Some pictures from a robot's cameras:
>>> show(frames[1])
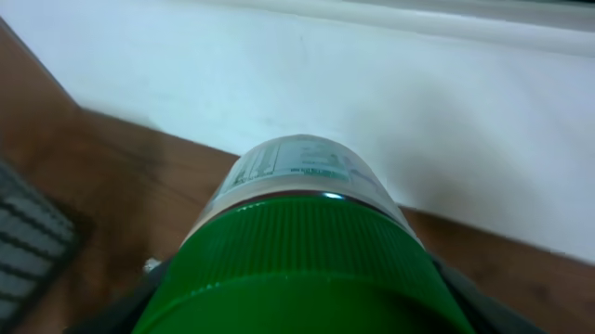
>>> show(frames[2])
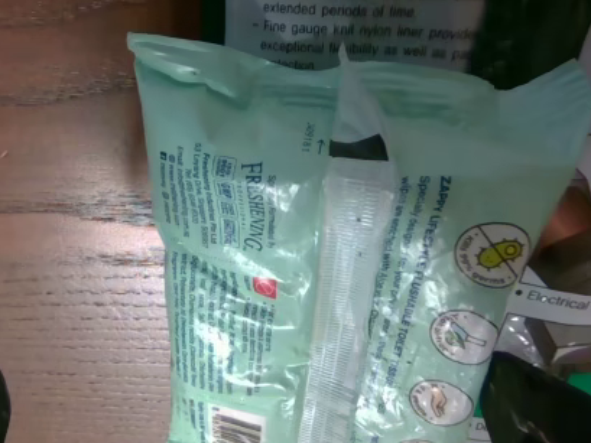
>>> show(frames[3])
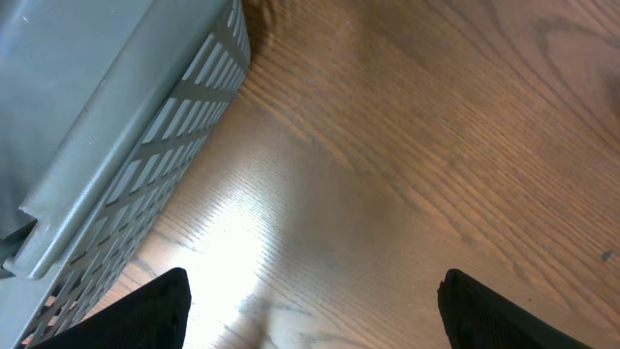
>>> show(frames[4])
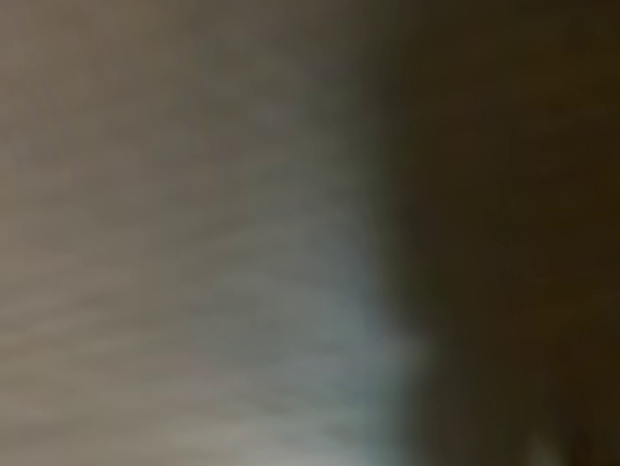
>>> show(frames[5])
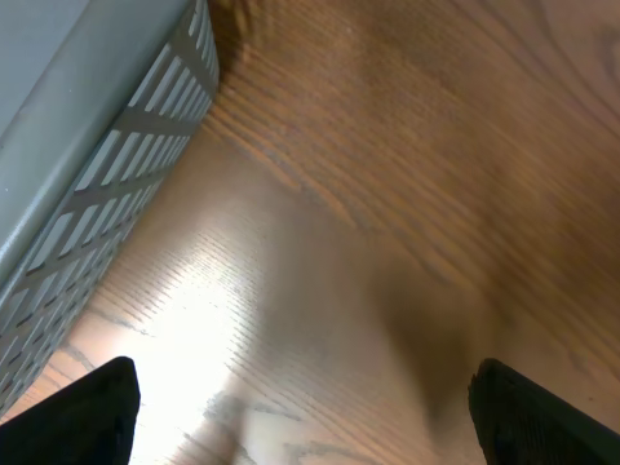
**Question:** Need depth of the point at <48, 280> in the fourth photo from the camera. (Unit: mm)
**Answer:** The camera is 103 mm from the point at <48, 280> in the fourth photo.

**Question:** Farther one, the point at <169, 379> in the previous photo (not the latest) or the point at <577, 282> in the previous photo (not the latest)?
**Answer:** The point at <169, 379> in the previous photo (not the latest) sits farther back.

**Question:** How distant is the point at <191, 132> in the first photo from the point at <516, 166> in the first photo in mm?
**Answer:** Looks like 631 mm.

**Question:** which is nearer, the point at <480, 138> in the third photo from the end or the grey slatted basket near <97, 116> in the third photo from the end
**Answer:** That would be the grey slatted basket near <97, 116> in the third photo from the end.

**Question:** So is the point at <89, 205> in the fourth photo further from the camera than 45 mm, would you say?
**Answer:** Yep

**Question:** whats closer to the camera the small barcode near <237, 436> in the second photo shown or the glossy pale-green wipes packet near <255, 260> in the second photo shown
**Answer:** It looks like the glossy pale-green wipes packet is nearer.

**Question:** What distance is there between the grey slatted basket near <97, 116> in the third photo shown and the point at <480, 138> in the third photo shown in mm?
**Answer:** roughly 383 mm

